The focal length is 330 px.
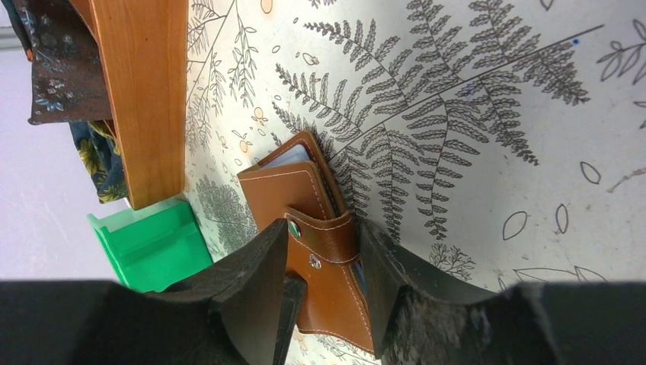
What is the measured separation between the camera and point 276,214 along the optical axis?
6.95 inches

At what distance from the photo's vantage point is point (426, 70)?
103mm

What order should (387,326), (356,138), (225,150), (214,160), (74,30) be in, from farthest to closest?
(214,160) → (225,150) → (74,30) → (356,138) → (387,326)

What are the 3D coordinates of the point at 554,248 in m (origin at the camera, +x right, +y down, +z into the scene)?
(0.067, 0.018, 0.096)

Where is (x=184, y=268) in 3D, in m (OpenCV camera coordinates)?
(-0.143, 0.083, 0.333)

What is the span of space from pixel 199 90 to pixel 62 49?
0.074 meters

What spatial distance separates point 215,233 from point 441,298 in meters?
0.279

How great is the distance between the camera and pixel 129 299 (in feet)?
0.121

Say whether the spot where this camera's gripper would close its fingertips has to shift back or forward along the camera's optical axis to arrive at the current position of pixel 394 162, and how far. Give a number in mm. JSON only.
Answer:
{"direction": "back", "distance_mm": 23}

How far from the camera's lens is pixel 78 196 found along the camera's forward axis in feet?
2.043

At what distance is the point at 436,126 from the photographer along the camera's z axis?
10.8 cm

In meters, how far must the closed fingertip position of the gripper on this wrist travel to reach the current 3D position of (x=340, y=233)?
0.009

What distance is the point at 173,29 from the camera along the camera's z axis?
196mm

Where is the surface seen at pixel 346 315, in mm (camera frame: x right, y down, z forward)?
(10, 66, 167)

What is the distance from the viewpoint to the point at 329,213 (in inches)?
5.78

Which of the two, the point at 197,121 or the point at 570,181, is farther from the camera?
the point at 197,121

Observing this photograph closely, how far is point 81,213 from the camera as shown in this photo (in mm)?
623

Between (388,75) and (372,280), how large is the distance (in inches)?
2.80

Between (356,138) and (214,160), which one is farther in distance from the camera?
(214,160)

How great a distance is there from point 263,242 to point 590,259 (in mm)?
95

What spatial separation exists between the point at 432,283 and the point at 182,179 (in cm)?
28.9

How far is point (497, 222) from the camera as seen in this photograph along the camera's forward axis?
10.5cm

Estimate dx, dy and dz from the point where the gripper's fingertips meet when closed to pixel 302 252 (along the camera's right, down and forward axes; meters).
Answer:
(-0.011, 0.016, 0.022)

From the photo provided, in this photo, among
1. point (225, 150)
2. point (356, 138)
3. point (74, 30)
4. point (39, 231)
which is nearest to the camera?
point (356, 138)

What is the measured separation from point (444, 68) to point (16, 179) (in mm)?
751

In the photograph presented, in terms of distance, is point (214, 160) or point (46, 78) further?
point (214, 160)

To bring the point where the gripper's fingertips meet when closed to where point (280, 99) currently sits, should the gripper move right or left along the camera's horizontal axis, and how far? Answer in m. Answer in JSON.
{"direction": "left", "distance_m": 0.022}
